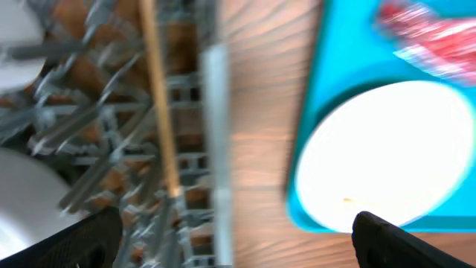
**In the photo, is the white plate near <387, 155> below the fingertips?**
No.

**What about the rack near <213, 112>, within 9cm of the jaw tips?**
Yes.

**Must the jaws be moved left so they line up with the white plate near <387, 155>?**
No.

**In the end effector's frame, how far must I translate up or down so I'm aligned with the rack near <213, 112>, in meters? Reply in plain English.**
The up/down offset of the rack near <213, 112> from the tool axis, in gripper coordinates, is 0.024m up.

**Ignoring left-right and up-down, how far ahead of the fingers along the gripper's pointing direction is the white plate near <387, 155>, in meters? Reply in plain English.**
Depth-wise, along the approach, the white plate near <387, 155> lies in front of the fingers by 0.165m.

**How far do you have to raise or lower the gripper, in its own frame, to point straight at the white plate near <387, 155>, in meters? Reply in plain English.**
The TCP, moving up or down in the tool frame to center on the white plate near <387, 155>, needs to go 0.071m down.

